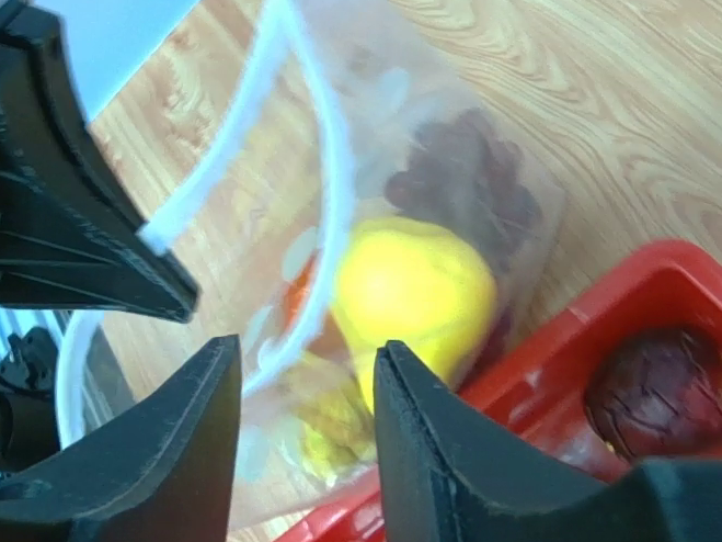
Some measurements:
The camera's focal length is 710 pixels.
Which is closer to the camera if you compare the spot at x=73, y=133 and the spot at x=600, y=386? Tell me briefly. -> The spot at x=73, y=133 is closer to the camera.
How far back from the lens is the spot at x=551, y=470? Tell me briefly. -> I'd estimate 8.1 cm.
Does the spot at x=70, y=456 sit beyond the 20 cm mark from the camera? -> no
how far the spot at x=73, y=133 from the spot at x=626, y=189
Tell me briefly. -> Roughly 31.4 cm.
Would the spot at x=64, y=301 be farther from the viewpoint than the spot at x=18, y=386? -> no
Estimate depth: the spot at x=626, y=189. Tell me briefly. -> 42.4 cm.
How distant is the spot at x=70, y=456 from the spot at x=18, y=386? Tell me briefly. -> Somewhere around 57.1 cm.
